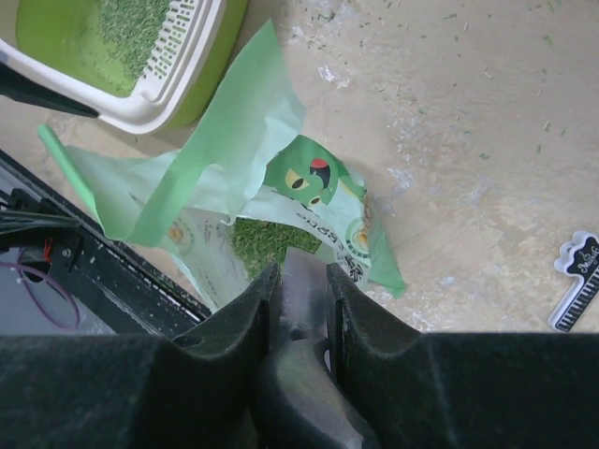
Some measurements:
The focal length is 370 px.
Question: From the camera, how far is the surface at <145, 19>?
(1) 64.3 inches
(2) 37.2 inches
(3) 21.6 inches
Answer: 3

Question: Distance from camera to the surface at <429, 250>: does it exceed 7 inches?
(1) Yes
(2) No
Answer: 1

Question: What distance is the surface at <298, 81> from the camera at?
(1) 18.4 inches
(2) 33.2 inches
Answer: 1

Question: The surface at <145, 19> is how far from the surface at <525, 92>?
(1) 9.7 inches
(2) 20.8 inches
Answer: 2

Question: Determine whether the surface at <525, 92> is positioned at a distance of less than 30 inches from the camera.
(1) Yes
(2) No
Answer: 1

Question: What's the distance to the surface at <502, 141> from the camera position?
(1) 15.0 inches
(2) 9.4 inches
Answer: 1

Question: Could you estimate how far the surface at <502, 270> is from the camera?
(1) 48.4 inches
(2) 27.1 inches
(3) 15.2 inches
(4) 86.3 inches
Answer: 3

